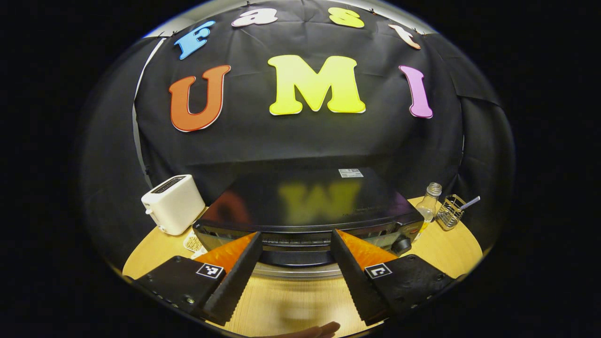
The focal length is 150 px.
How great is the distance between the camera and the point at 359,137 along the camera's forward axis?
0.461 m

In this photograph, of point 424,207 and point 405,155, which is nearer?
point 424,207

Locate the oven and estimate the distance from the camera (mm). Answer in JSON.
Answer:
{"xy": [310, 211], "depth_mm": 181}

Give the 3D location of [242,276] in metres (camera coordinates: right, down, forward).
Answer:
(-0.039, 0.083, 0.076)

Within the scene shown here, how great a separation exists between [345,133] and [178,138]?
2.072 ft

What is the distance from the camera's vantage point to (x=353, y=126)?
450 millimetres

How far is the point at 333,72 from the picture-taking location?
38.9 centimetres

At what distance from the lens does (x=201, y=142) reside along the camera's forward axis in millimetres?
455

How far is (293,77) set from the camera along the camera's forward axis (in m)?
0.396

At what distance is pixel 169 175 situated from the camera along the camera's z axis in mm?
498

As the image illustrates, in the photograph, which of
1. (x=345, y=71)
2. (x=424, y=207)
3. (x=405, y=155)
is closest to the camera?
(x=424, y=207)

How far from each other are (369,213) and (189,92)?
27.39 inches

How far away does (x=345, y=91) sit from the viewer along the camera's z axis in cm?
41.1

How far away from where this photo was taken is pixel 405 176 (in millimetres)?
517

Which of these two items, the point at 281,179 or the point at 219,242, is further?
the point at 281,179

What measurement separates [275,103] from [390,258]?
1.610 feet

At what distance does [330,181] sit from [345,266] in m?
0.187

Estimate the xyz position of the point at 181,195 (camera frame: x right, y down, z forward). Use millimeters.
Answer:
(-367, 84, 362)
